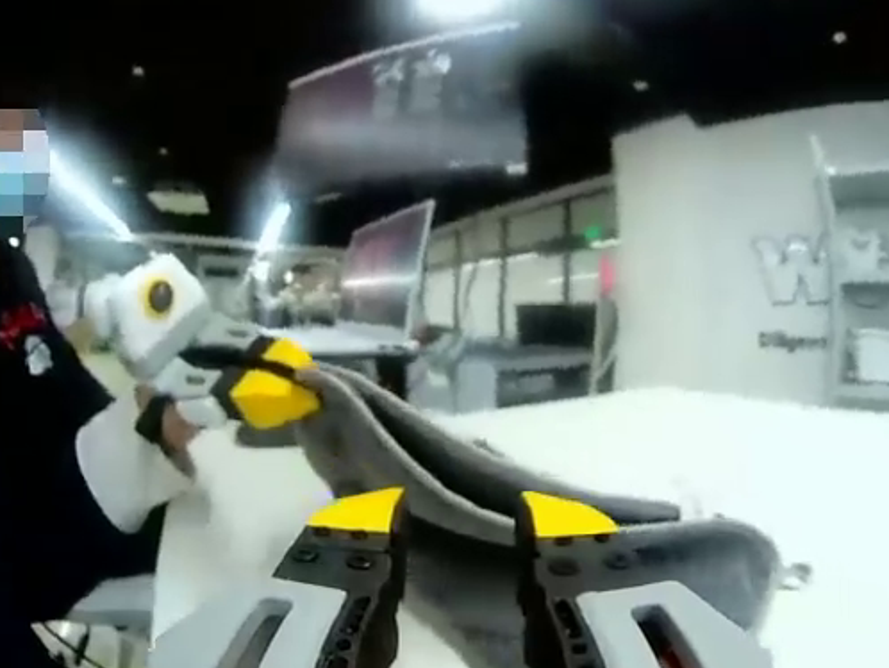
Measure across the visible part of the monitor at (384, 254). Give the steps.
Physical span ≈ 22.0 cm
Edges: (373, 323), (392, 214)
Span in the image = √((392 - 373)² + (323 - 214)²) = 111 px
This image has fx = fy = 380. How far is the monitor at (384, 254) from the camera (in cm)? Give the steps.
Depth = focal length × physical span / span in the image = 380 × 22.0 / 111 = 75.3 cm
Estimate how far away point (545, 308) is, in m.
3.85
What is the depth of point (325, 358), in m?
0.54
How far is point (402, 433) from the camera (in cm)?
17.5
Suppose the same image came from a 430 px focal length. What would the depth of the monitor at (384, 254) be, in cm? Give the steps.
Depth = focal length × physical span / span in the image = 430 × 22.0 / 111 = 85.2 cm
